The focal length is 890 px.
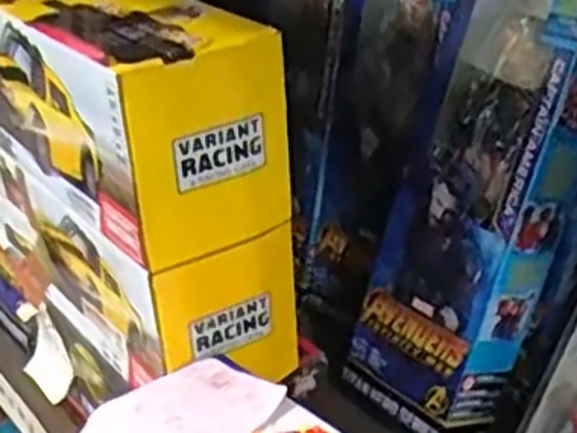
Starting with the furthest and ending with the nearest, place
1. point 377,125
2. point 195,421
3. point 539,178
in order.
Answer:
1. point 377,125
2. point 539,178
3. point 195,421

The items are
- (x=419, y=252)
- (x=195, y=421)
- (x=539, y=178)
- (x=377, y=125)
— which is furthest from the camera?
(x=377, y=125)

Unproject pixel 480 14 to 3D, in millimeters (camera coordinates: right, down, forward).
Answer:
(124, -131, 583)

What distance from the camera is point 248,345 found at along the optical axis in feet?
1.686

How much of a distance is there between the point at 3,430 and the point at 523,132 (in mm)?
784

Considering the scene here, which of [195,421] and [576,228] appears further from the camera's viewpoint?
[576,228]

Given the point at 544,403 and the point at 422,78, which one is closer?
the point at 544,403

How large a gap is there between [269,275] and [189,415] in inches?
3.68

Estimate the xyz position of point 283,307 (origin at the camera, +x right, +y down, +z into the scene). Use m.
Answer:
(-0.003, 0.053, 0.517)

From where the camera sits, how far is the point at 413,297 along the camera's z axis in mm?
597

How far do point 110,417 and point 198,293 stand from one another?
0.078 m

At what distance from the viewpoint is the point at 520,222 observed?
0.546 m

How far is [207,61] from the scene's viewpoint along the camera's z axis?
424 millimetres

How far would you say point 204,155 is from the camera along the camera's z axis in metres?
0.441

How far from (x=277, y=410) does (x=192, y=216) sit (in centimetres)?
10.6

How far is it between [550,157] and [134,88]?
0.266 m

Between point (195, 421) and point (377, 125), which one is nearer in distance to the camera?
point (195, 421)

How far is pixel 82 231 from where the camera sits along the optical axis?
51.5 cm

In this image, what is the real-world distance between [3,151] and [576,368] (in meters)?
0.398

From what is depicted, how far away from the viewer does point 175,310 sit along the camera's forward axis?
1.536 feet

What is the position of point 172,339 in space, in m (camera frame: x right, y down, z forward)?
(-0.062, 0.066, 0.476)

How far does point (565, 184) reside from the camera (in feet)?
1.827

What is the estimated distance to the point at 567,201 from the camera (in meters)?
0.566
